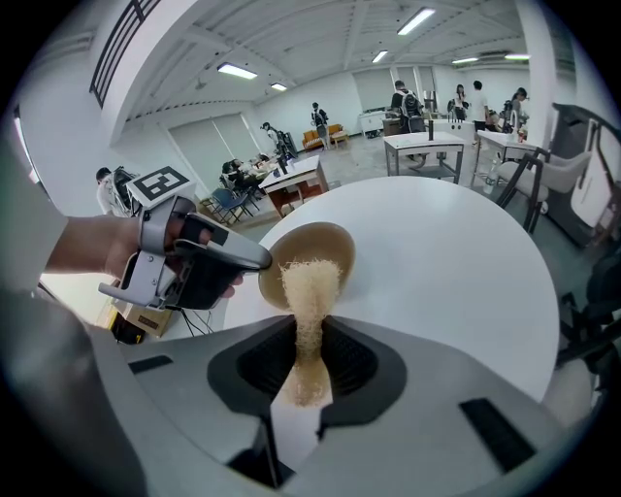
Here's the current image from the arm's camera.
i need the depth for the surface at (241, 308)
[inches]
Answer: 8.4 inches.
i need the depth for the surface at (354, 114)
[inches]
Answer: 164.2 inches.
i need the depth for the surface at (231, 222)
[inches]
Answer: 110.5 inches.
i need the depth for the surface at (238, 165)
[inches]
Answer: 129.8 inches.
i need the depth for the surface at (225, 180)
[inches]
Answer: 111.3 inches.
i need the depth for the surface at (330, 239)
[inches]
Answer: 7.0 inches.
